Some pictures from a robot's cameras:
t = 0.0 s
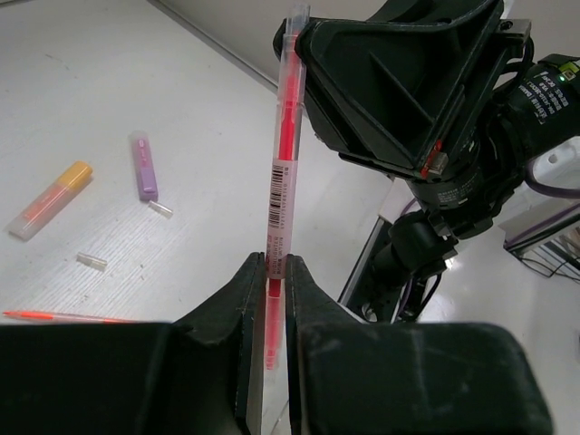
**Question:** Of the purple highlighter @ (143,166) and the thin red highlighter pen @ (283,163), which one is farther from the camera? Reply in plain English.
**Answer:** The purple highlighter, by depth.

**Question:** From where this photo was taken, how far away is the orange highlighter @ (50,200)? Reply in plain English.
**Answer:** Roughly 41.9 centimetres.

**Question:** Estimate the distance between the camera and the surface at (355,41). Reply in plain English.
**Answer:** Estimated at 13.6 centimetres.

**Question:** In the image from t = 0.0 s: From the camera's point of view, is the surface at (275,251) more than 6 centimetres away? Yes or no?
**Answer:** yes

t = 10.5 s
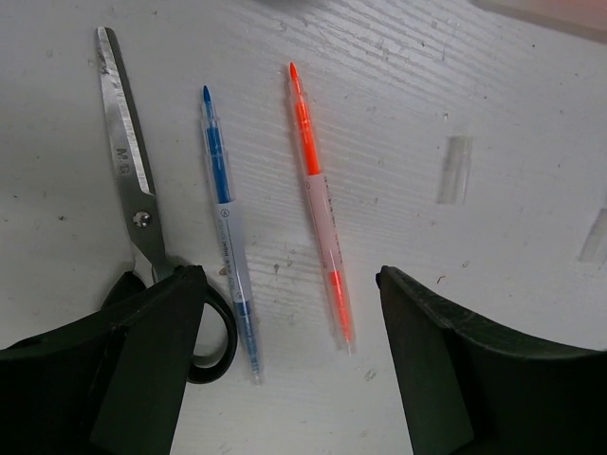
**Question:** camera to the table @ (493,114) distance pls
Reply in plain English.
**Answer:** That's 17.6 centimetres.

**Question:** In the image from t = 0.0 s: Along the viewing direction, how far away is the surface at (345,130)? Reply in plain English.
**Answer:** Close to 17.0 centimetres.

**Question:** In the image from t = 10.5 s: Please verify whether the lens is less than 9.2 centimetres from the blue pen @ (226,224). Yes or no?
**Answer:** no

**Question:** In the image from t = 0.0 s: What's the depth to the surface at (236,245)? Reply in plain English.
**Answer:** I'd estimate 50.1 centimetres.

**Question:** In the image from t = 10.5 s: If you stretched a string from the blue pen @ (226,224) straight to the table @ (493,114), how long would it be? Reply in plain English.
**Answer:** Close to 13.6 centimetres.

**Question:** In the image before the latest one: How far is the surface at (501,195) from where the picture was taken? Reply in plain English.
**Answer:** The surface at (501,195) sits about 29.1 centimetres away.

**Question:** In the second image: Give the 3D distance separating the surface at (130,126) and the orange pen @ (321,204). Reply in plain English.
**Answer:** Approximately 8.4 centimetres.

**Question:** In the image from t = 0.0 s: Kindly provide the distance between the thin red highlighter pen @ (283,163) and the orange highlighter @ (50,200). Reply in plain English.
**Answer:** The distance is about 40.0 centimetres.

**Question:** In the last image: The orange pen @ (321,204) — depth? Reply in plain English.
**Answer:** Maybe 16.7 centimetres.

